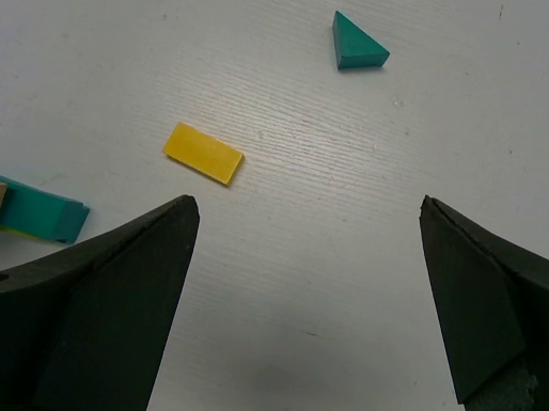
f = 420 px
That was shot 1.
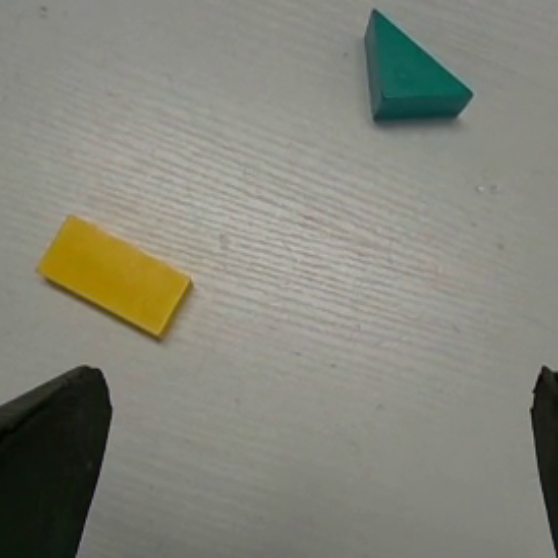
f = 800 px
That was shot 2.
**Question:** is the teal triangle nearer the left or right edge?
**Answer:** right

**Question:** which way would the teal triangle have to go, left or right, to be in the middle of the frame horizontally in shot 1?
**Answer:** left

